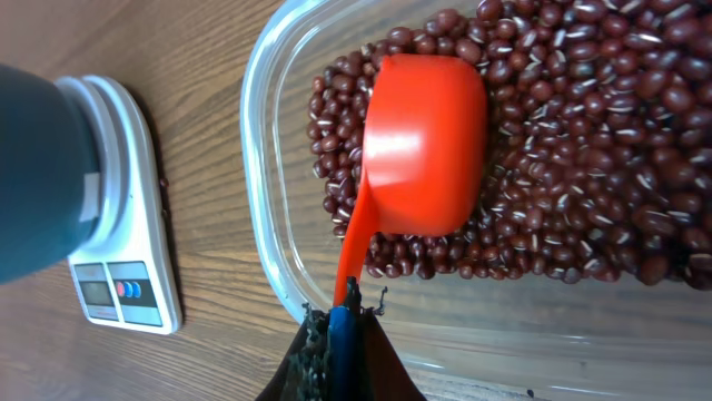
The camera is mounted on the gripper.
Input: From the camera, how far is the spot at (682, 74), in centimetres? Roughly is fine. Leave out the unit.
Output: 9
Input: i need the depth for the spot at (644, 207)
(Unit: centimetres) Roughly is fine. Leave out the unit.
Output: 10
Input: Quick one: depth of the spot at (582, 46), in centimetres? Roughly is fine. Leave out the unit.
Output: 10
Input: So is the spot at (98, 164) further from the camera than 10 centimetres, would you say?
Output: yes
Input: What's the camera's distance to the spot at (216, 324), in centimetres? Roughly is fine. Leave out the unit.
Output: 27
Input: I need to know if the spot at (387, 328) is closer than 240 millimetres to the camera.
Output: yes
